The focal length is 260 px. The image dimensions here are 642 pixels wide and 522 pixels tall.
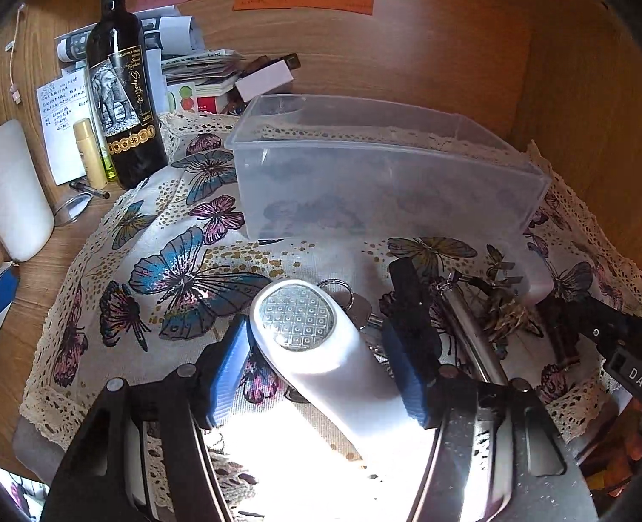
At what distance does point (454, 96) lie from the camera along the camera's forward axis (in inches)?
13.43

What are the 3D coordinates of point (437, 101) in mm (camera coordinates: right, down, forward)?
(199, -267, 351)

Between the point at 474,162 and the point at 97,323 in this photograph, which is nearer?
the point at 97,323

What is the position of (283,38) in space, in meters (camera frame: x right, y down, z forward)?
(-0.054, -0.323, 0.276)

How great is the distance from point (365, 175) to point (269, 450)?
5.98 inches

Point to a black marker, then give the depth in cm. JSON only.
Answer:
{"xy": [407, 285], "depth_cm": 13.4}

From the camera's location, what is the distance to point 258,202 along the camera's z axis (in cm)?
15.7

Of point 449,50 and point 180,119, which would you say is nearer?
point 180,119

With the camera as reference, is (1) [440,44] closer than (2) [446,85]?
Yes

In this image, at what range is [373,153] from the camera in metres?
0.135

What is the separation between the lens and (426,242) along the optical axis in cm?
18.9

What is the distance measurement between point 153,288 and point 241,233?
7.5 cm

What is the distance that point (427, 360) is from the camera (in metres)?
0.078

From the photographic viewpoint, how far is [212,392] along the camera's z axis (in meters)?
0.064

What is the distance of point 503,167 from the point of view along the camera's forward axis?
0.145 metres

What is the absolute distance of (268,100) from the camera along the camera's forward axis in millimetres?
236

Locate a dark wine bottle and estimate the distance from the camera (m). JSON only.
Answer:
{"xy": [122, 85], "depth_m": 0.154}

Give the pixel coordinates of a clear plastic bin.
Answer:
(386, 179)

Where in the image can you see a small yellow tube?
(89, 153)

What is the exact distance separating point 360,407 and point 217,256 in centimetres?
12.7

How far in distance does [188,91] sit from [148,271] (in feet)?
0.742

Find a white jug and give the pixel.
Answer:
(7, 191)

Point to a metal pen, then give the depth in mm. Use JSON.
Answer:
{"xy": [467, 332], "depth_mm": 125}
